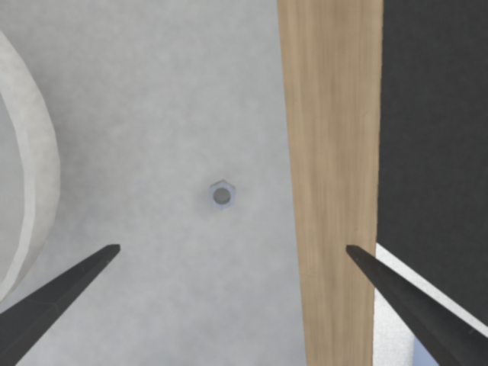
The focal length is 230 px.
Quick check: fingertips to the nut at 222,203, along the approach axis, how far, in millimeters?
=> approx. 11 millimeters
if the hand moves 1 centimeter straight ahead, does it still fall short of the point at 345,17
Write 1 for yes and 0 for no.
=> 1
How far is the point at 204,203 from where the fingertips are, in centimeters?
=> approx. 2.8 centimeters
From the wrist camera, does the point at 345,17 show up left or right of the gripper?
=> right
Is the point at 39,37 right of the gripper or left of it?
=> left
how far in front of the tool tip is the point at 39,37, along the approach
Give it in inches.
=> approx. 0.6 inches
